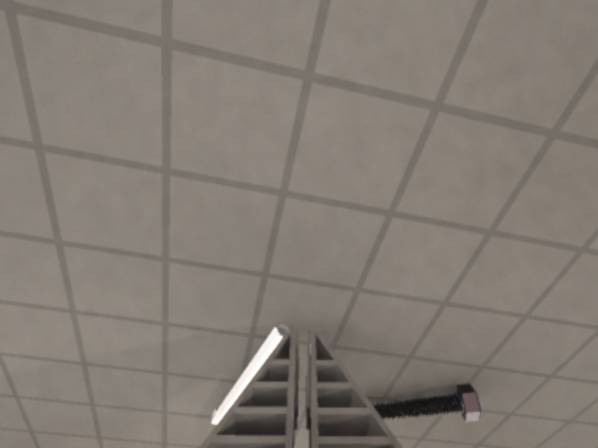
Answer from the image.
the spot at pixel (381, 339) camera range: 0.144 m
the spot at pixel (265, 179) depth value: 0.106 m
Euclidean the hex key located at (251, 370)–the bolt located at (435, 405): 0.077 m
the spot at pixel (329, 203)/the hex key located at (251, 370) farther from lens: The hex key located at (251, 370)
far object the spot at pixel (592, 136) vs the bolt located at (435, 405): The bolt located at (435, 405)
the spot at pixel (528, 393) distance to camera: 0.165 m
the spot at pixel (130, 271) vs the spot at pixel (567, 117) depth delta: 0.030 m
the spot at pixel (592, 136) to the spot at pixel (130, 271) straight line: 0.135 m
